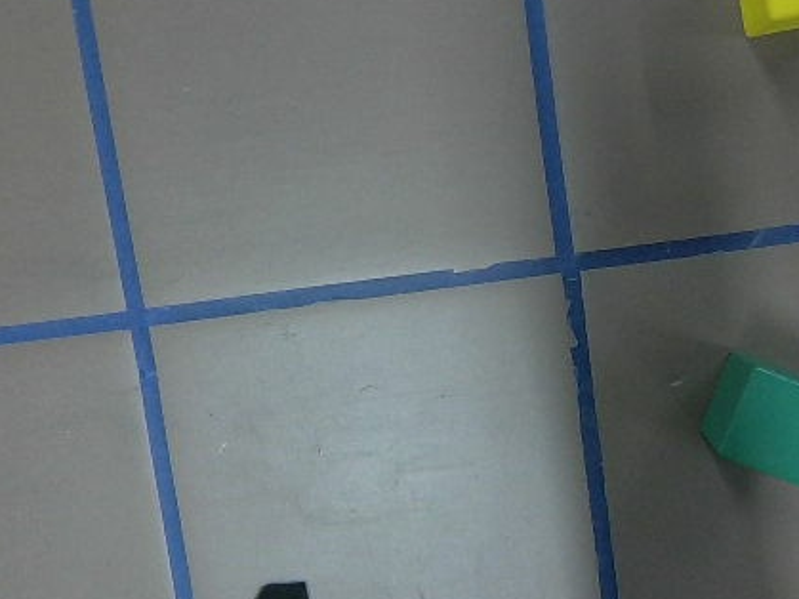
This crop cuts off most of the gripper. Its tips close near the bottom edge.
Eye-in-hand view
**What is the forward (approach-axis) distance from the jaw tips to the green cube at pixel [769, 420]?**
Looks like 286 mm.

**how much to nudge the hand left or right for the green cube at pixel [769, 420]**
Just about 122 mm right.

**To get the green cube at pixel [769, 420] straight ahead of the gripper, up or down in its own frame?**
You'd move down.

